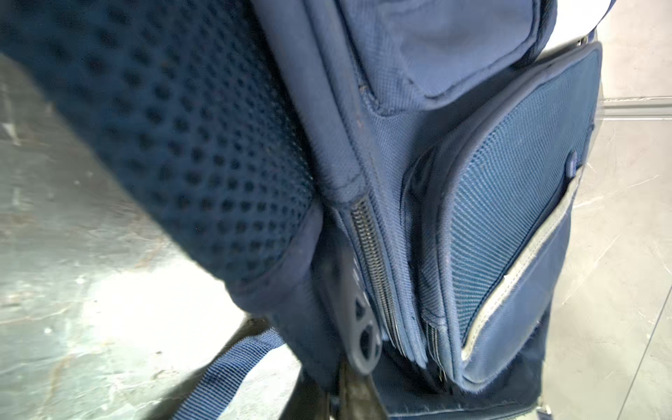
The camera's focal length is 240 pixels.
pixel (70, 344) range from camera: 9.7 centimeters
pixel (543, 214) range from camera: 15.7 centimeters
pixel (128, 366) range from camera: 11.1 centimeters
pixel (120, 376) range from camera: 11.0 centimeters
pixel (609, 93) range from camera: 54.5 centimeters
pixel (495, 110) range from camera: 9.5 centimeters
